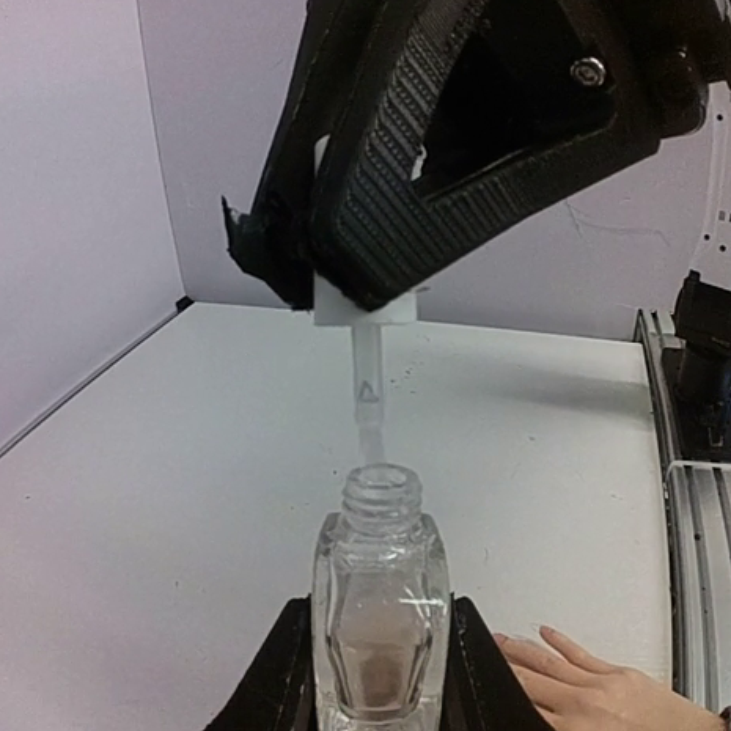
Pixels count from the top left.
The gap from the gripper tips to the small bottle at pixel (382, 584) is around 2.4 cm.
